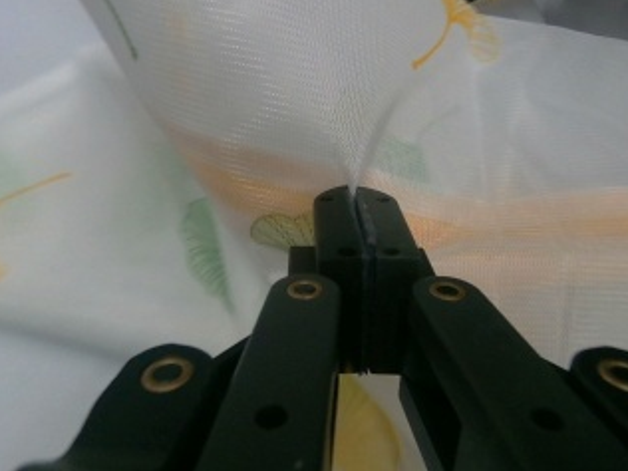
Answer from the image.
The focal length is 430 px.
From where the picture was taken, pixel column 362, row 313 is about 0.086 m away.
The range from the camera to pixel column 167, row 213 is 0.191 m.
Pixel column 90, row 362 lies at roughly 0.162 m from the camera.
The range from the camera to pixel column 0, row 161 is 0.193 m.
Seen from the camera, pixel column 215, row 255 lies at a depth of 0.181 m.
The camera's distance to pixel column 144, row 313 comes out to 0.170 m.
The 3D distance between pixel column 362, row 313 and pixel column 167, row 213 comes to 0.131 m.
